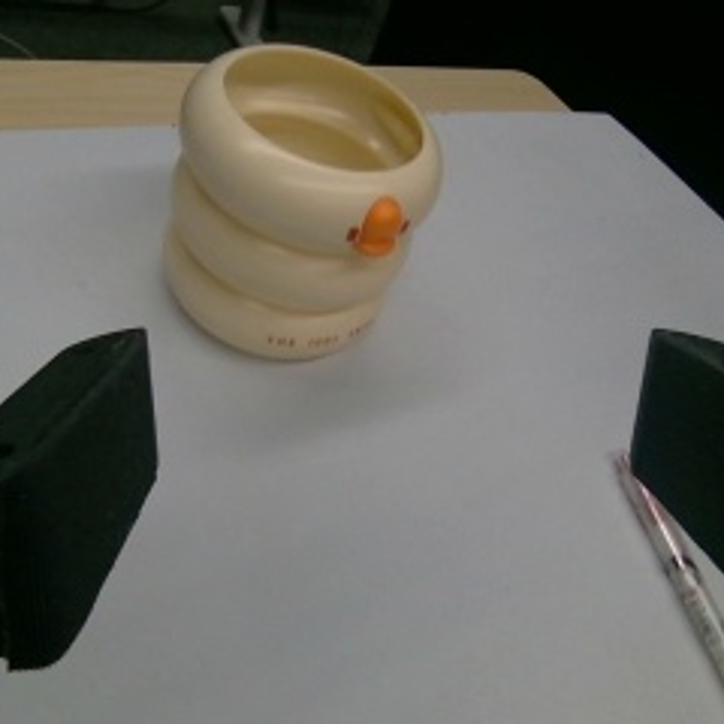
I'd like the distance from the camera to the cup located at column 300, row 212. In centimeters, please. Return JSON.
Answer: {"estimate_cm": 22}
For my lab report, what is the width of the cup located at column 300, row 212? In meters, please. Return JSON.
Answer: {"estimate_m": 0.09}
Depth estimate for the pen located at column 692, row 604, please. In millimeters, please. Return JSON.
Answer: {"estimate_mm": 274}
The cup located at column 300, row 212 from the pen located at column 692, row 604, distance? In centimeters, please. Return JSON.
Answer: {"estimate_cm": 23}
